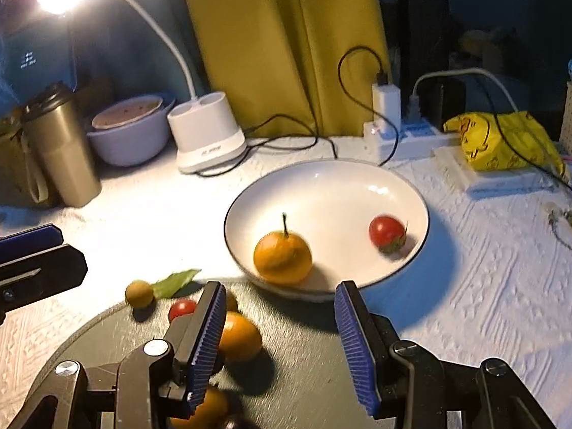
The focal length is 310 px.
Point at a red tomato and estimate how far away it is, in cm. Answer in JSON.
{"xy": [387, 233], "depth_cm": 23.5}
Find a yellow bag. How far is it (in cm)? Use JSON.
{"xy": [486, 150], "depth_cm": 27.7}
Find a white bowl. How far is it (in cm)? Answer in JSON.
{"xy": [330, 201], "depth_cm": 31.4}
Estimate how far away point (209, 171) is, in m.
0.411
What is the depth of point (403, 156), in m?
0.366
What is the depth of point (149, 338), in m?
0.211
